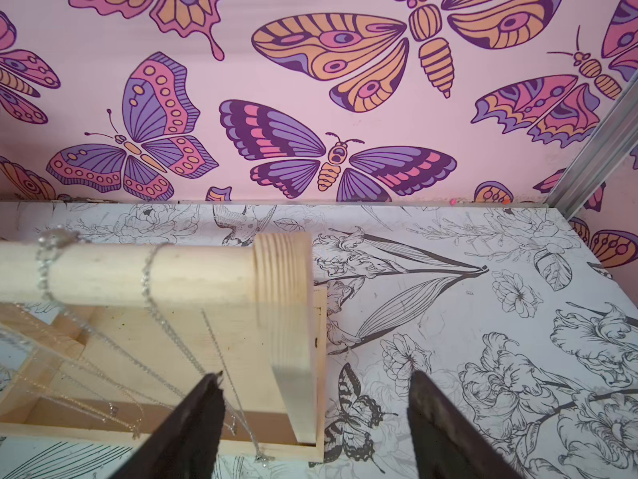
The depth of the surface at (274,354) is 9 cm.
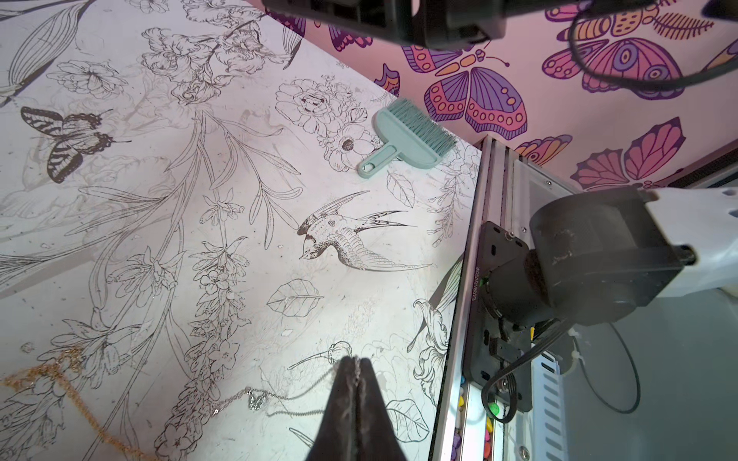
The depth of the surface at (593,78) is 36 cm.
